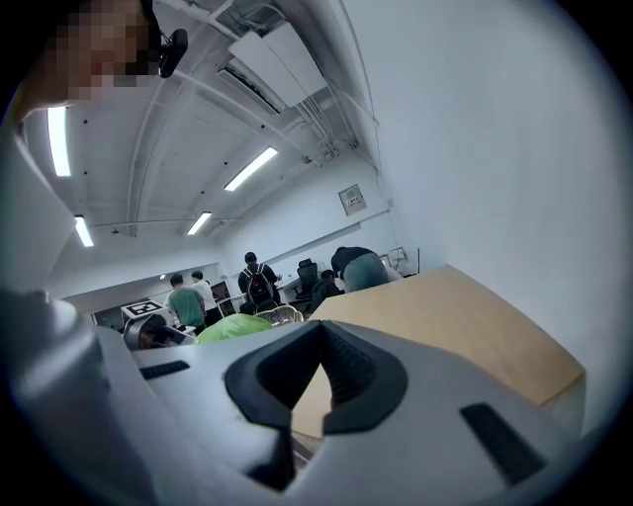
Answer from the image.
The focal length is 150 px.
table pixel ... column 444, row 317
